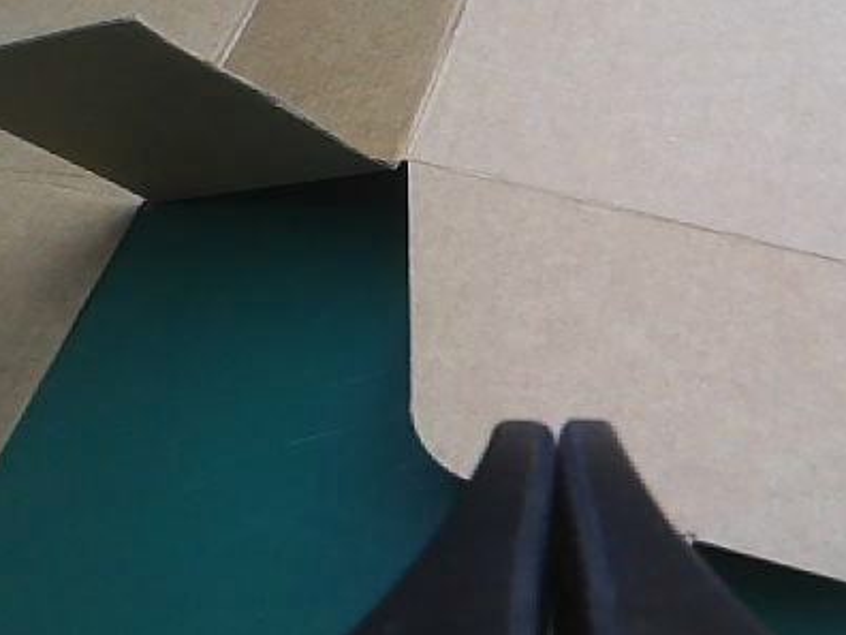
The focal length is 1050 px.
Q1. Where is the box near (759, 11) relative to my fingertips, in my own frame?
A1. 7.3 centimetres to the right; 1.1 centimetres up; 26.0 centimetres forward

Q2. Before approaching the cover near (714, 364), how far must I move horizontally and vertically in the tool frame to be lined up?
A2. 4.4 centimetres to the right; 6.1 centimetres down

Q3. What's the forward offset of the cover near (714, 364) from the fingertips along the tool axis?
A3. 14.3 centimetres

